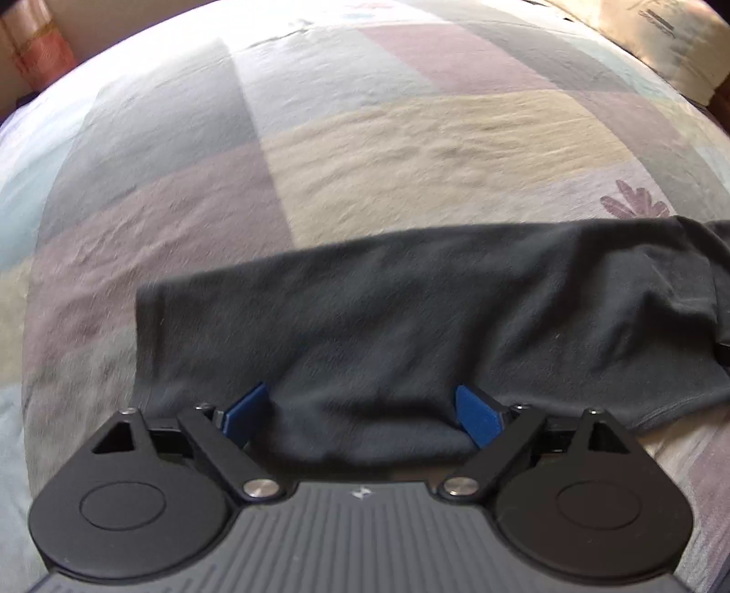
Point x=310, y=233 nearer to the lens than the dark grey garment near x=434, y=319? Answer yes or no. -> no
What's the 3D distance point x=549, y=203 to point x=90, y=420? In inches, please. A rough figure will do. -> around 13 in
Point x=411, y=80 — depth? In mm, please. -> around 279 mm
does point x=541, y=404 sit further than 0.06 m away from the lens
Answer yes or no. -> yes
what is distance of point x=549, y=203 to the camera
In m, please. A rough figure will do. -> around 0.21 m
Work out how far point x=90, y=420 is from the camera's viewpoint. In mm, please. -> around 143 mm
